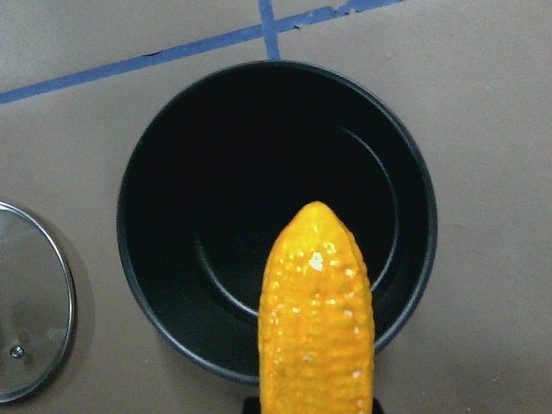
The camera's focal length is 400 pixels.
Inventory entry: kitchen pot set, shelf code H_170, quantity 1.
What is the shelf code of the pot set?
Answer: The shelf code is H_170.
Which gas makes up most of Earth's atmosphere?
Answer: Nitrogen
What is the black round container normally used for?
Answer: It is normally used for cooking food.
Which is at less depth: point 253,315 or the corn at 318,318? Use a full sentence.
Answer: Checking point 253,315 against the corn at 318,318, the one with less depth is the corn at 318,318.
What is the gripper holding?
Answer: The gripper appears to be holding a yellow ear of corn.
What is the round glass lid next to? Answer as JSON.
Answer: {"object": "glass lid", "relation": "next to", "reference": "black pot"}
